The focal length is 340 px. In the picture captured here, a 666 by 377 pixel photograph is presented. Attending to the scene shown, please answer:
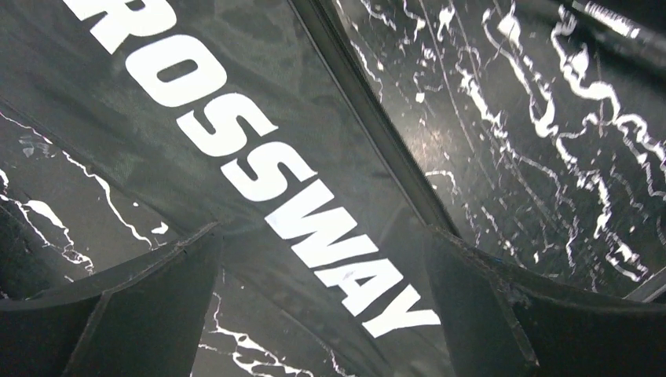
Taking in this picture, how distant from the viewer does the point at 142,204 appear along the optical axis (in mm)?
237

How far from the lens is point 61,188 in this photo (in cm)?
23.0

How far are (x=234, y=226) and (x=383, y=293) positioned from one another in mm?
124

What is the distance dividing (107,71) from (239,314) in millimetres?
192

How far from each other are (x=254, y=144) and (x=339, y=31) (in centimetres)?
9.6

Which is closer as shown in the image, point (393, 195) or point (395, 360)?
point (393, 195)

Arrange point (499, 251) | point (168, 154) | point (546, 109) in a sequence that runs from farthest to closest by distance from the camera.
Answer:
point (499, 251) > point (546, 109) > point (168, 154)

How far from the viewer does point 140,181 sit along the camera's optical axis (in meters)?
0.231

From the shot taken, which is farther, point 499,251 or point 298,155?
point 499,251

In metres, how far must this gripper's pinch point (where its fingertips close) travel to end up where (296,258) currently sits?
0.110

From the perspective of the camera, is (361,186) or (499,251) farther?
(499,251)

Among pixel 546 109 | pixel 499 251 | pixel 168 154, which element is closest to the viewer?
pixel 168 154

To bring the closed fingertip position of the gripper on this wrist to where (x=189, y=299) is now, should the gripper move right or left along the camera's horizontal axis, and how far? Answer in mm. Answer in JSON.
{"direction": "left", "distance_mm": 44}

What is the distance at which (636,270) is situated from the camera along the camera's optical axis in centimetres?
29.3

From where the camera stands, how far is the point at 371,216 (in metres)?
0.256

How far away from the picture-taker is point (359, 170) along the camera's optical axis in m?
0.248

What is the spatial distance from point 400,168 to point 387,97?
5.2 cm

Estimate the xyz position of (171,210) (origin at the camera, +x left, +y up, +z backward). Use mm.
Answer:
(108, -12, -237)

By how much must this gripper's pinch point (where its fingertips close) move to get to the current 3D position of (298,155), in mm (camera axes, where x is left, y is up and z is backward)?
(18, 43, -91)

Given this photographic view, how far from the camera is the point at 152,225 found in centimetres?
24.1

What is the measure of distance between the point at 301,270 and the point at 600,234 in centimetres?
25.0

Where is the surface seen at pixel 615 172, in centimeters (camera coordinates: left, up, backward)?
(-23.3, 1.6, -27.1)

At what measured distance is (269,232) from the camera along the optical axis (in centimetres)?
24.8

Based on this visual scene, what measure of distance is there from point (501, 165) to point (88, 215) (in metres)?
0.303

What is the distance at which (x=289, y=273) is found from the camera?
0.838 ft

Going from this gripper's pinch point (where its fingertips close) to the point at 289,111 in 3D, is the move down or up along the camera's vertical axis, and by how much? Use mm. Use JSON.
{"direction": "up", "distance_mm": 73}

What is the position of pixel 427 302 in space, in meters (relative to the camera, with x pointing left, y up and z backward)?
(-0.081, -0.088, -0.270)
